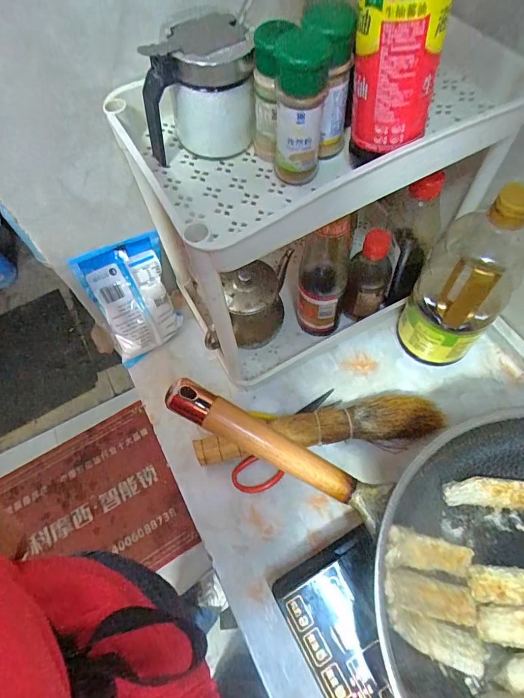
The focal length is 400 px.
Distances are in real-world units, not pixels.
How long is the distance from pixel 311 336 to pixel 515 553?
1.119ft

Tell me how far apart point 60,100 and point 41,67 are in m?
0.032

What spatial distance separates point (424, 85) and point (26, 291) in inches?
66.30

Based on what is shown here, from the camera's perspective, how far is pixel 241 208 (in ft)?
1.184

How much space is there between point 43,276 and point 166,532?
3.660ft

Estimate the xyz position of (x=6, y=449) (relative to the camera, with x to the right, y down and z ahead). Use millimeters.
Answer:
(-841, 331, 1318)

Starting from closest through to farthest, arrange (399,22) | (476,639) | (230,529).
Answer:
(399,22) < (476,639) < (230,529)

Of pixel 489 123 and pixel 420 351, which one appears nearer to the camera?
pixel 489 123

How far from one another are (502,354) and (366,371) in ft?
0.611

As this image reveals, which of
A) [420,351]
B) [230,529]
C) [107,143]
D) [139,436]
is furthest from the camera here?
[139,436]

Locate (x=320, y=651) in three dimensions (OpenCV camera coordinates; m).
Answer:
(0.055, 0.287, 0.379)

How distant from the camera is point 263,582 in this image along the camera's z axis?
17.87 inches

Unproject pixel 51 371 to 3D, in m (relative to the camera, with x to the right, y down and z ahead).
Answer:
(-0.797, 0.084, 1.511)

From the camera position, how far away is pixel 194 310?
594mm

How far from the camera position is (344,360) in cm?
56.4

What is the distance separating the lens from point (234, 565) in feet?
1.512

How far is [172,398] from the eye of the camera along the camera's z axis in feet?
1.165

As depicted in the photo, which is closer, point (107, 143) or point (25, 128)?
point (25, 128)

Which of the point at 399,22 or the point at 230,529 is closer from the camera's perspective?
the point at 399,22

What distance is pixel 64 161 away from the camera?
0.417 meters

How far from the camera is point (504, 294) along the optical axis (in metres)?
0.424

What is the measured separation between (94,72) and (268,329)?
330 mm

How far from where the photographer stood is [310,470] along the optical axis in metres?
0.354
